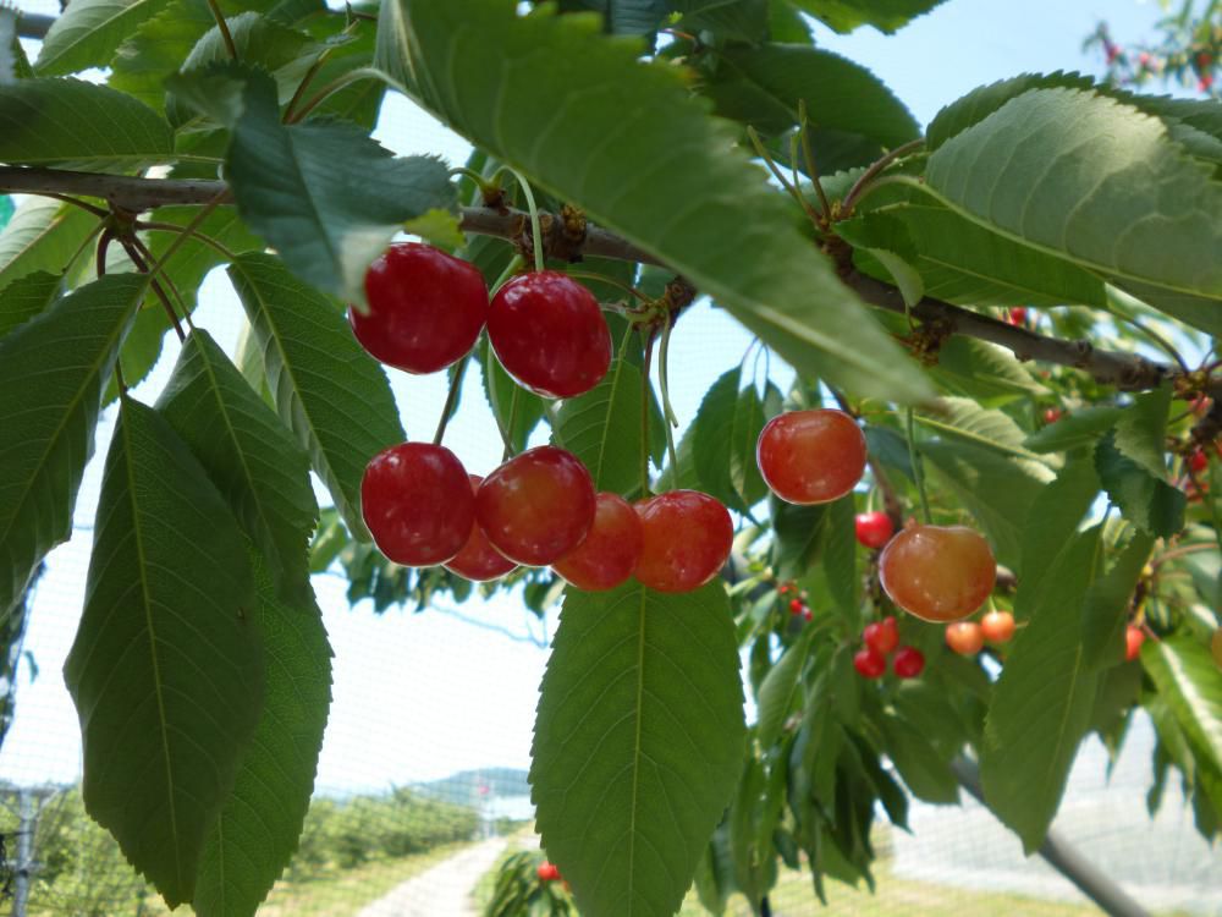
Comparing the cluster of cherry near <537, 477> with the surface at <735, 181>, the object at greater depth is the cluster of cherry near <537, 477>.
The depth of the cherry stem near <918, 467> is 359 mm.
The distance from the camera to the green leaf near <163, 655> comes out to 291 mm.
